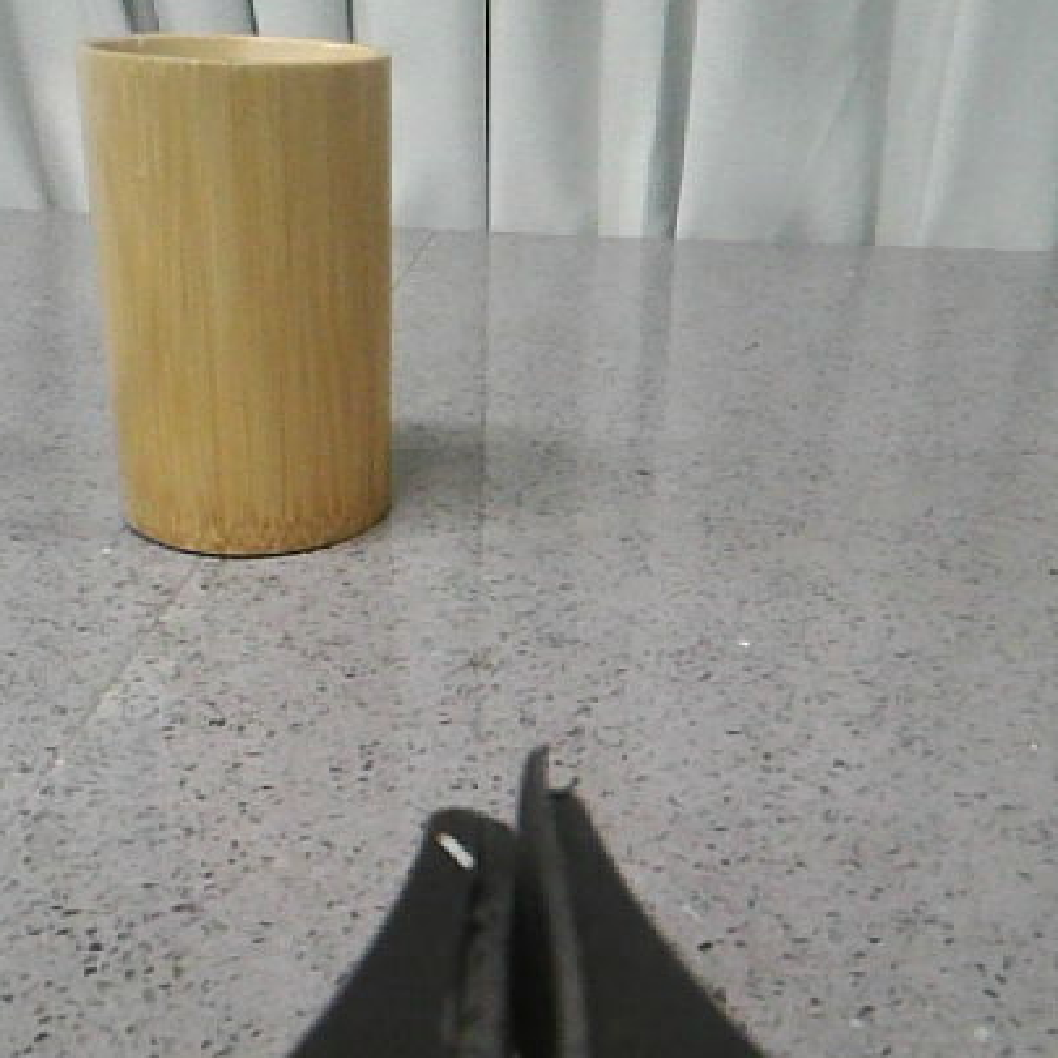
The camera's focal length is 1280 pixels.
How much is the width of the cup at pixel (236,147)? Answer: approximately 0.075 metres
